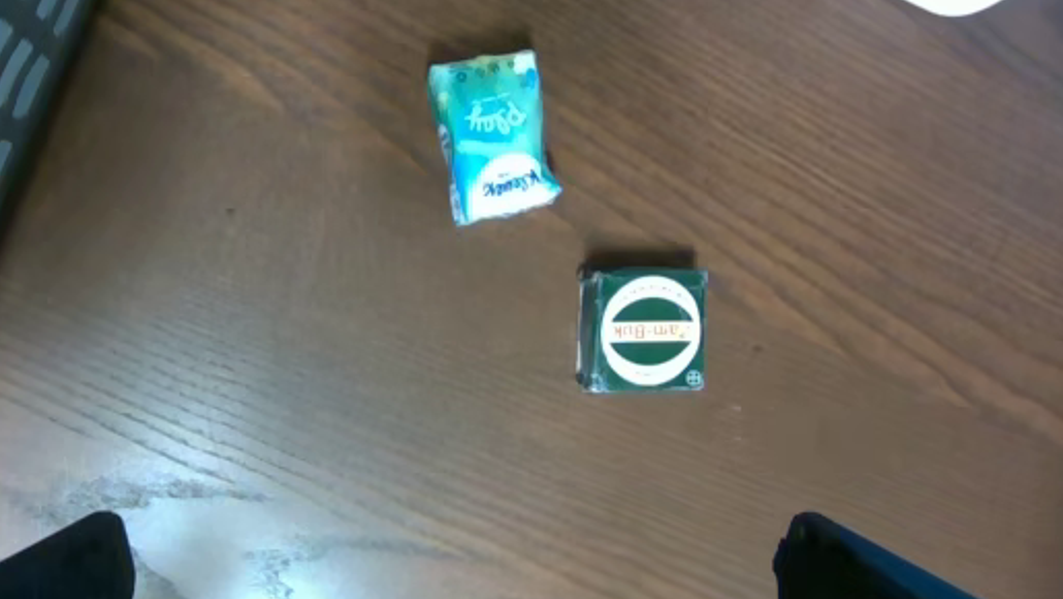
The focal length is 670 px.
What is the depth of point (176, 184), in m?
0.324
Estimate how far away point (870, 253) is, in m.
0.393
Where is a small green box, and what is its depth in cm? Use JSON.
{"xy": [642, 304], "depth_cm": 34.2}
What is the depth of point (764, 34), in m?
0.373
